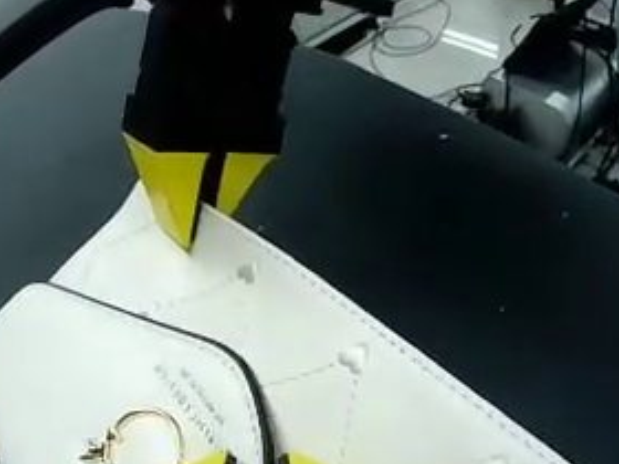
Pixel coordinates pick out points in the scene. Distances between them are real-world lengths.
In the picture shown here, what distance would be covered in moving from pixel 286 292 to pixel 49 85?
45.0 centimetres

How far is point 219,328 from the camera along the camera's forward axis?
0.15 meters

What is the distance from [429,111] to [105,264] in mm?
192

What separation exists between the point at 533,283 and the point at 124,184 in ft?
0.79

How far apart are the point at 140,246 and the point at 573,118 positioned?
0.98 meters

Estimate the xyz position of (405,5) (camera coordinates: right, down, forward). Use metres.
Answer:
(0.498, -1.136, 2.117)

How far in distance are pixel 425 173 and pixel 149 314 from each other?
0.486ft

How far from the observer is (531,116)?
36.78 inches

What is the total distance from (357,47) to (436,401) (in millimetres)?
2035

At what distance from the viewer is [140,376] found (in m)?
0.14

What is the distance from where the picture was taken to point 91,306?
0.542 ft

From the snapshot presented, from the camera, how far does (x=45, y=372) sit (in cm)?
15.4

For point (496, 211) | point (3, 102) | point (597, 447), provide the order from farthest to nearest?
point (3, 102) > point (496, 211) > point (597, 447)

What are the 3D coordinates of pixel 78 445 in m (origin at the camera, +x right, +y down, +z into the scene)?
(-0.078, 0.072, 0.133)

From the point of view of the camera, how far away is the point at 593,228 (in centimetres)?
18.9

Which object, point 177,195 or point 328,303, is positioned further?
point 177,195

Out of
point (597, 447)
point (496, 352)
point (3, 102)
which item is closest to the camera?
point (597, 447)

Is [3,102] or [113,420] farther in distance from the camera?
[3,102]

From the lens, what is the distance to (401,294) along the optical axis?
0.627 feet

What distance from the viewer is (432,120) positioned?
9.98 inches

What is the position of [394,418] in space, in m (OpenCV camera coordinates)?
(0.023, 0.048, 0.114)

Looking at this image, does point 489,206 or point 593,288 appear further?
point 489,206

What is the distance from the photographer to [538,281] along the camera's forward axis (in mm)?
180
